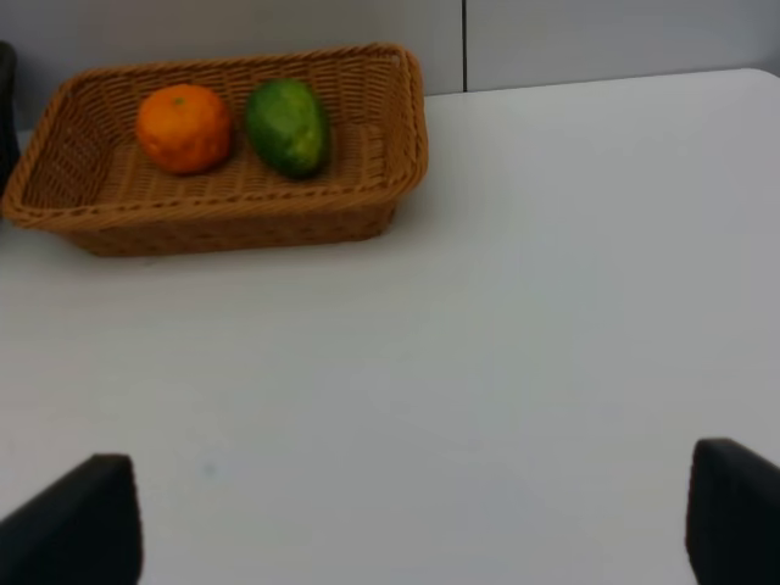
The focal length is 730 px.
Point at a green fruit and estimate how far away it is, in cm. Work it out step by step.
Pixel: (288, 124)
Opposite edges: (277, 80), (297, 178)
Size in the image = sqrt((297 - 277)**2 + (178 - 80)**2) = 100 px
Actual size ~ 7.8 cm
Depth = focal length * actual size / size in the image = 730 * 7.8 / 100 = 56.9 cm
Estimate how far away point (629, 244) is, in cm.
51.4
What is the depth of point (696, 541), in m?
0.117
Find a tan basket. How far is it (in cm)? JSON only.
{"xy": [219, 227], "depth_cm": 50.2}
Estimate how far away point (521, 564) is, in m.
0.360
